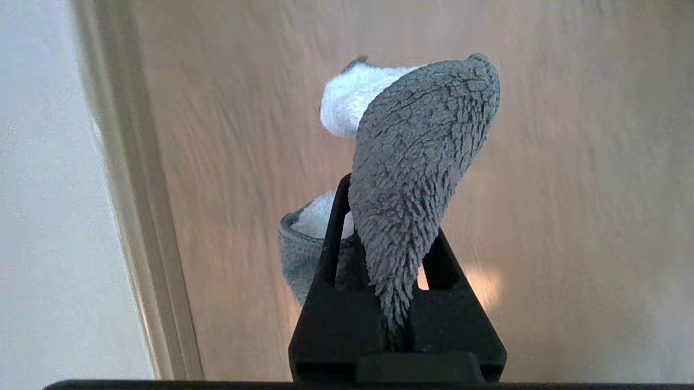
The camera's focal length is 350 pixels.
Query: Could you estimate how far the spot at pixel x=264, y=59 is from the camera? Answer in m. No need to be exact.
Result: About 0.39 meters
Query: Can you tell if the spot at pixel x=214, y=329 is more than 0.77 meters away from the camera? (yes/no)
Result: No
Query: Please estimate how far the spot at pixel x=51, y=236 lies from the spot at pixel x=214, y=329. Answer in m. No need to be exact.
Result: About 0.23 meters
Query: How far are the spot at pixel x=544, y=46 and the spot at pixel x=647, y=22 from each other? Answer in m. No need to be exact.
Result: About 0.09 meters
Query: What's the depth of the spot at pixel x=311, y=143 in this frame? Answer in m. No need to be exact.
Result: About 0.40 meters
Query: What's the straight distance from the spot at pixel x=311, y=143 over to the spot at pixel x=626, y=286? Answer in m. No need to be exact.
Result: About 0.40 meters
